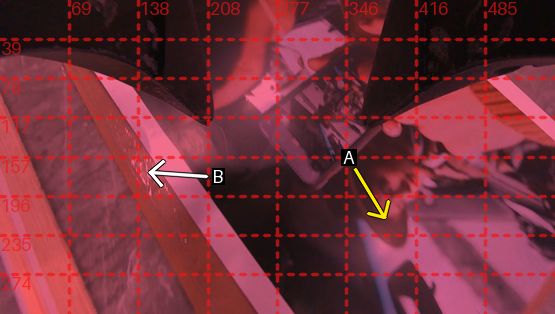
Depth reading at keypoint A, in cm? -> 20.1 centimeters
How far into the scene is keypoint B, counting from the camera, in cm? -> 19.0 centimeters
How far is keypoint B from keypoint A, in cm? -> 16.5 centimeters
